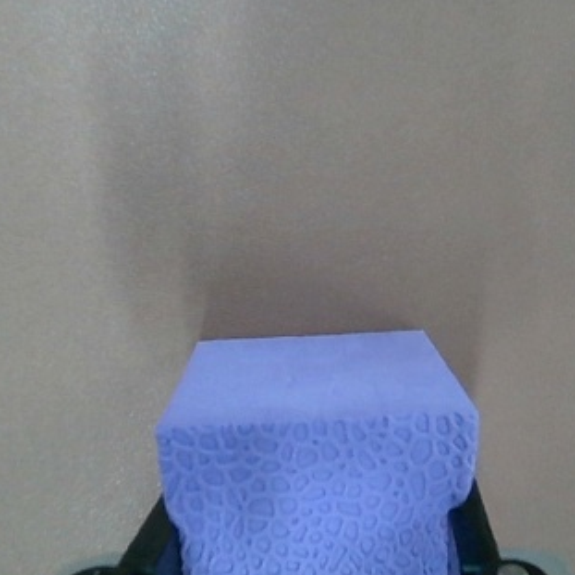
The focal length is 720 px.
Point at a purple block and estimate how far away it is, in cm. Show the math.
Pixel: (317, 455)
Edge pixels: (169, 511), (446, 511)
Apparent span = 446 − 169 = 277 px
Real span ≈ 5.1 cm
Distance from the camera = focal length × real span / apparent span = 720 × 5.1 / 277 = 13.3 cm
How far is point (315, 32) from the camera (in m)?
0.18
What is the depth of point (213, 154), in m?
0.18
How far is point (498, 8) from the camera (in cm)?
18.4
